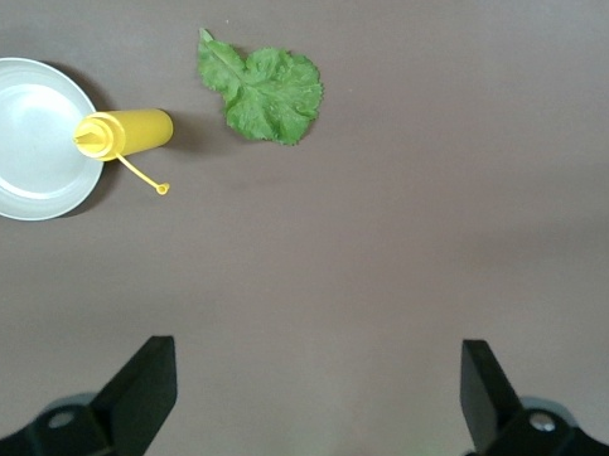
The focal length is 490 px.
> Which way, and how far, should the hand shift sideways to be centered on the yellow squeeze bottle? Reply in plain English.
22.1 cm to the left, more or less.
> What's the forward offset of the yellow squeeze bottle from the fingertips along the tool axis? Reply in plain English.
That'd be 30.7 cm.
